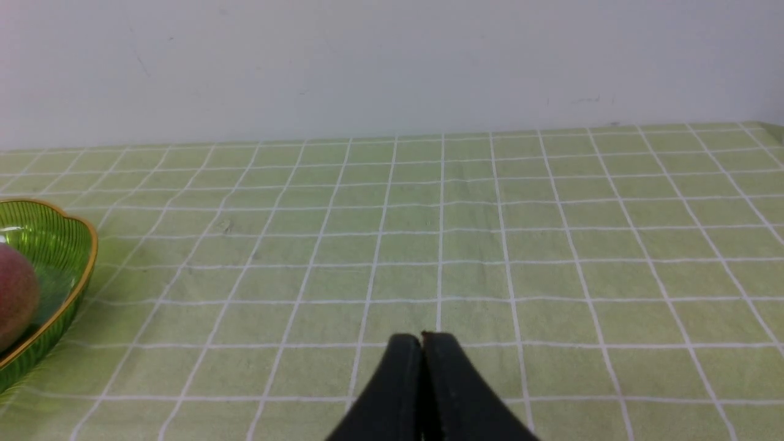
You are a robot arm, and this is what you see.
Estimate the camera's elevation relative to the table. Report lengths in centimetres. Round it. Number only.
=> 25
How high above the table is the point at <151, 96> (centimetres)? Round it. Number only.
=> 5
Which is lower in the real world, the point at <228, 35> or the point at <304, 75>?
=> point at <304, 75>
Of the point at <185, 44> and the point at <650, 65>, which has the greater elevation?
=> point at <185, 44>
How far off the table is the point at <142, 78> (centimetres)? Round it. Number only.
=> 7
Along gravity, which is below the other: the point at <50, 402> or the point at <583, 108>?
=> point at <50, 402>
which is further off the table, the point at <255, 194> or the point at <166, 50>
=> point at <166, 50>
